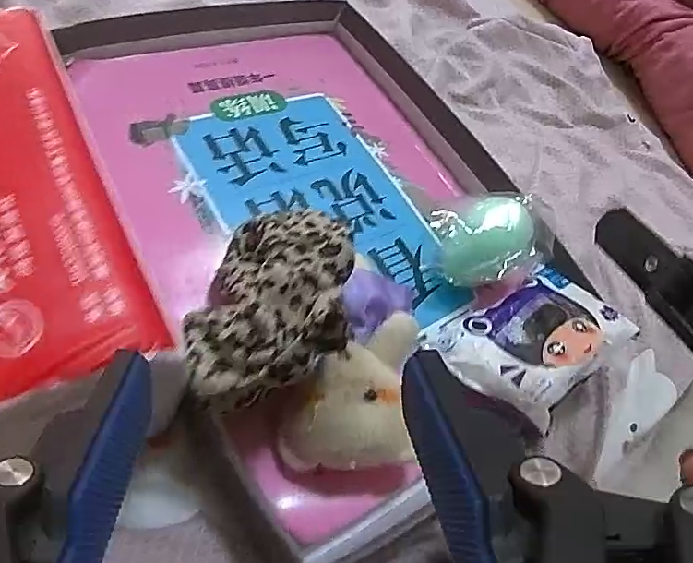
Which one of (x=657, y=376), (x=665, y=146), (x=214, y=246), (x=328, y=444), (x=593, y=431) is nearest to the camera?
(x=328, y=444)

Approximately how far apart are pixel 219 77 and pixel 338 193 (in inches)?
4.21

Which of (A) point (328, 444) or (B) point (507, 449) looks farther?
(A) point (328, 444)

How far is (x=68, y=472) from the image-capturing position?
7.7cm

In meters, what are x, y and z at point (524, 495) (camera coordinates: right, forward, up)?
(0.027, 0.078, -0.032)

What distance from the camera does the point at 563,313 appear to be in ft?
0.91

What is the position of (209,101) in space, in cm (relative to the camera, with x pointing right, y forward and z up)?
(-8.0, 31.6, 10.6)

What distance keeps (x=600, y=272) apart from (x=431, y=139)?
0.15 meters

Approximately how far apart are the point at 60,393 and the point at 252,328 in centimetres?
7.0

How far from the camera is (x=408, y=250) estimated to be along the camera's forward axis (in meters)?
0.31

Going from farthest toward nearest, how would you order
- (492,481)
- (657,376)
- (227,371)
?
(657,376), (227,371), (492,481)

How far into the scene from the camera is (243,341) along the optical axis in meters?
0.19

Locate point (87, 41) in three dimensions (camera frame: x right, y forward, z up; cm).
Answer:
(-14.9, 28.1, 13.7)

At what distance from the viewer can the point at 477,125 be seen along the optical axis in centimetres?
40.4

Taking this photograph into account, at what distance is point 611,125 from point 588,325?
28.7 centimetres

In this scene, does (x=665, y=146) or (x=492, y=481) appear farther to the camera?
(x=665, y=146)

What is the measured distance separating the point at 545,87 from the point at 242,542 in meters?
0.44

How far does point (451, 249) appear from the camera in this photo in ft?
0.96

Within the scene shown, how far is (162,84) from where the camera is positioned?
12.09 inches

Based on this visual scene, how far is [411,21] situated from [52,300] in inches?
15.15

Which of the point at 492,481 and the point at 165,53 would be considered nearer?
the point at 492,481

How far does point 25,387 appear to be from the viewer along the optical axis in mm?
129

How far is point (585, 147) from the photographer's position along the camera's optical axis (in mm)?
433
